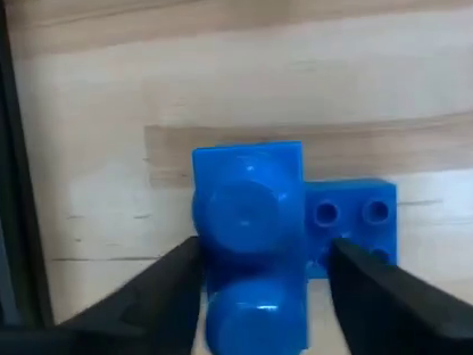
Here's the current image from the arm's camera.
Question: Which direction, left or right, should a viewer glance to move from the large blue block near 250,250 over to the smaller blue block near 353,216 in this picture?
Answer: Right.

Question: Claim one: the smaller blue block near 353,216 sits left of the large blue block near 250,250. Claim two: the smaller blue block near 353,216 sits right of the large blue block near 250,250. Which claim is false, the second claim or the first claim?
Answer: The first claim.

